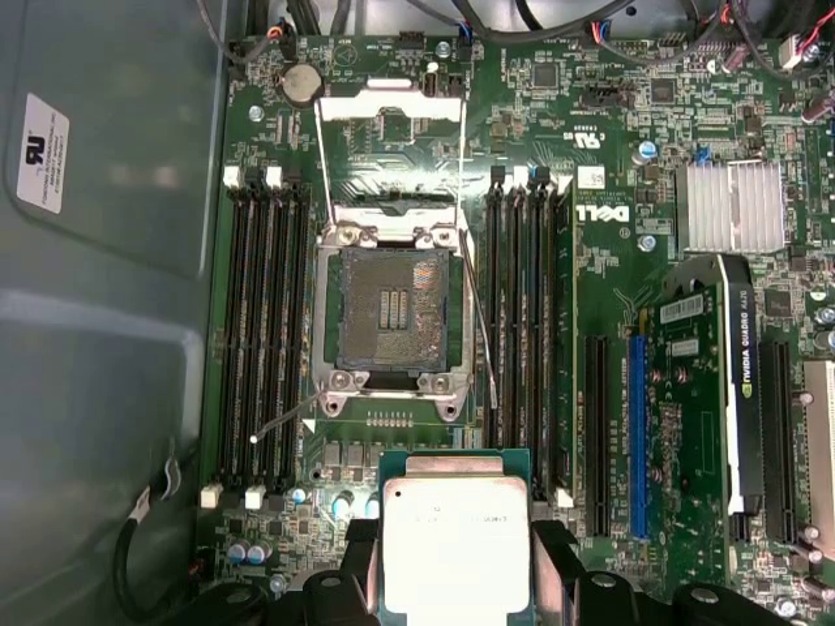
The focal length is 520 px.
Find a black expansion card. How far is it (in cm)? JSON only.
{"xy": [729, 378], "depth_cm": 17.2}
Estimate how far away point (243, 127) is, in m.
0.26
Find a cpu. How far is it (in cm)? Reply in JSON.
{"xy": [450, 537], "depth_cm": 14.0}
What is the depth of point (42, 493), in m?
0.15
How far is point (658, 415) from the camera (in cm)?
21.4
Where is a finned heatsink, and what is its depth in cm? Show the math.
Pixel: (729, 205)
Endpoints: (679, 209), (784, 206)
Apparent size = √((784 - 679)² + (209 - 206)²) = 105 px
Actual size ≈ 4.8 cm
Distance = focal length × actual size / apparent size = 520 × 4.8 / 105 = 23.8 cm
